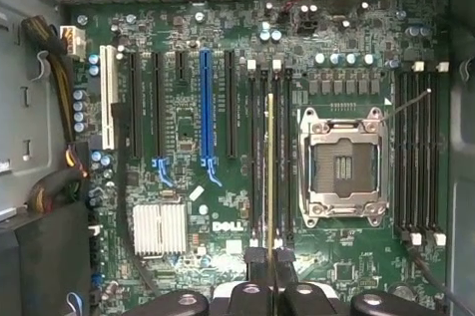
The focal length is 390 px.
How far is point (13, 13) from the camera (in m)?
0.27
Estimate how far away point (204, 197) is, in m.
0.34
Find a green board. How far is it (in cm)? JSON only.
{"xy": [182, 155], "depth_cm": 34.0}
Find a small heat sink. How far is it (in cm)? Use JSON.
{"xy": [159, 227], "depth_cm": 33.8}
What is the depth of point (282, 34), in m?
0.34
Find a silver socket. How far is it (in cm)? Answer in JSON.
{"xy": [340, 165], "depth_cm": 33.7}
